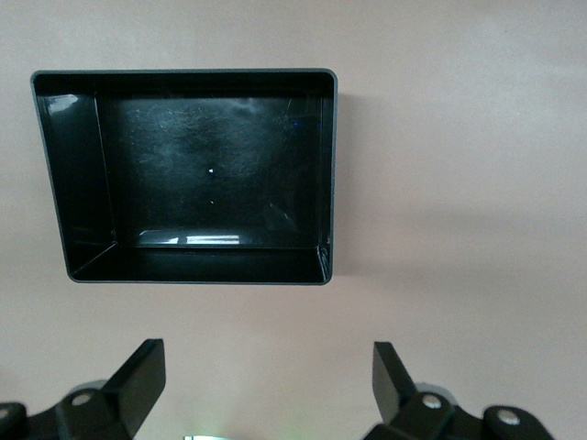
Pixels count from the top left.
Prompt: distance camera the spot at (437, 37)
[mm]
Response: 434 millimeters

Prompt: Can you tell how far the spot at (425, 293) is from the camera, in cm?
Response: 52.4 centimeters

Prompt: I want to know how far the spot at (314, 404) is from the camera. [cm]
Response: 58.2 centimeters

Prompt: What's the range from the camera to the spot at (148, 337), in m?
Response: 0.557 meters

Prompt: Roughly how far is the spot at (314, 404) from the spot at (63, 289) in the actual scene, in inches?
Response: 17.2 inches

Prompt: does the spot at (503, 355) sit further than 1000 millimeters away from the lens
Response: no

